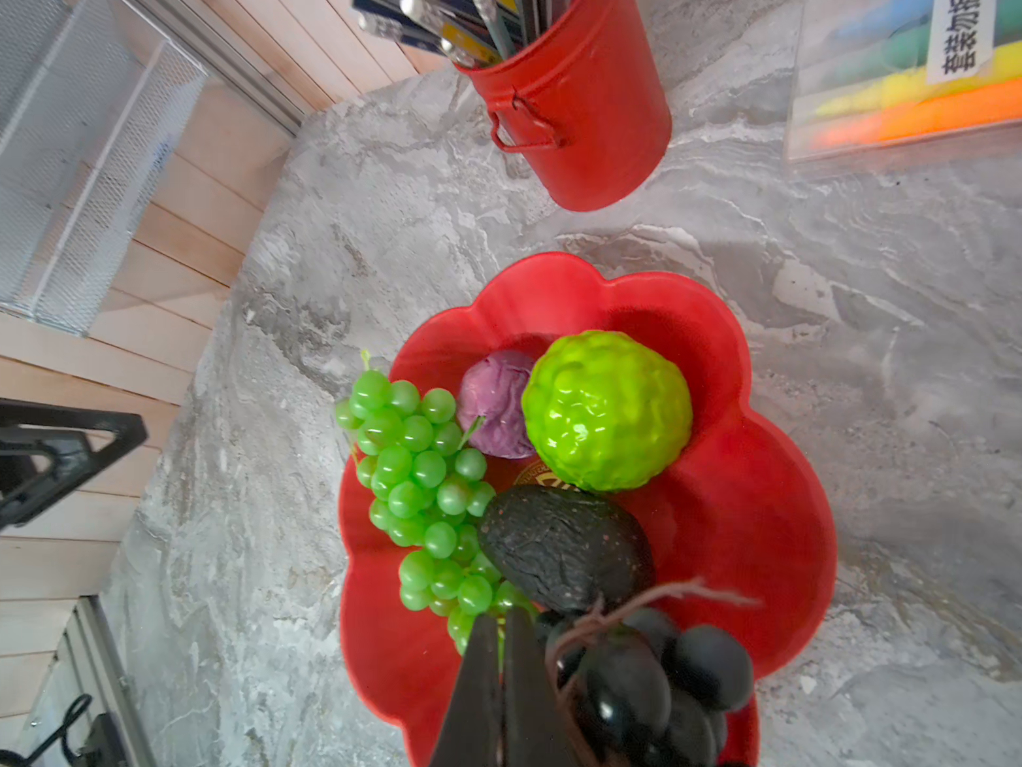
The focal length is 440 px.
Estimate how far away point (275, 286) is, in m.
0.554
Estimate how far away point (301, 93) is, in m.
0.660
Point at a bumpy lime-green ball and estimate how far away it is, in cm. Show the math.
Position in the image: (609, 415)
Edges: (532, 372), (678, 455)
Size in the image = √((678 − 532)² + (455 − 372)²) = 168 px
True size ≈ 7.3 cm
Distance = focal length × true size / size in the image = 440 × 7.3 / 168 = 19.1 cm
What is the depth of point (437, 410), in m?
0.239
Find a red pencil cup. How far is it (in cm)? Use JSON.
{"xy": [574, 96], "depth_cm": 22.8}
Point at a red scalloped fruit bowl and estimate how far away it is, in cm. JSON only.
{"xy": [735, 518], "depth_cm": 18.1}
